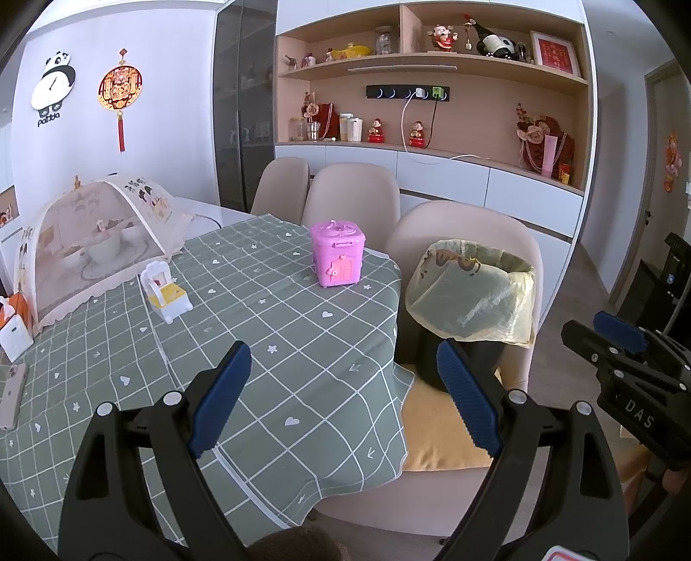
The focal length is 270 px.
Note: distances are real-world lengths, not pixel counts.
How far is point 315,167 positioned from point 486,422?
1484mm

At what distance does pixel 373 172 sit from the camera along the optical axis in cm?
105.4

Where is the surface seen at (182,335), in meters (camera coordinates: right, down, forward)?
(-0.231, 0.088, 0.328)

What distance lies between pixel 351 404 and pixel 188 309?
29.8 cm

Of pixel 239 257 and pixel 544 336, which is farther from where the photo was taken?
pixel 544 336

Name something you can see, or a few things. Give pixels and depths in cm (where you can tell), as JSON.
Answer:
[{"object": "phone", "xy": [11, 399]}, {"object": "mesh food cover", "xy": [99, 242]}, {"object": "green checked cloth", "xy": [277, 332], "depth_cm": 35.0}, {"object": "pink toy box", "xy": [338, 255], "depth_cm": 41.4}, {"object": "yellow bag", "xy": [473, 298], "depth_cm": 37.4}]

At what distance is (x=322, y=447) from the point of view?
21.1 centimetres

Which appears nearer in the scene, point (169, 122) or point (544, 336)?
point (544, 336)

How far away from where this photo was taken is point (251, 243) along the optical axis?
600 mm

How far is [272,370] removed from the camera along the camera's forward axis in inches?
11.57

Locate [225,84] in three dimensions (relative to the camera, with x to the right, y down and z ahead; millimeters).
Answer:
(-912, -1487, 1522)

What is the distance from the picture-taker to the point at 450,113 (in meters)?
1.09

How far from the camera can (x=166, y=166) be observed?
1666 millimetres

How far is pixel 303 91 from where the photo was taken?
145.9 cm

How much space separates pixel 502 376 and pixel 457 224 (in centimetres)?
39.2

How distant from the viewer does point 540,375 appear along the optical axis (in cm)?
108.0

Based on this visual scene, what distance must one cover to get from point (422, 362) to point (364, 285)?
0.682 feet

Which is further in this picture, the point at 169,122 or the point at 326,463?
the point at 169,122
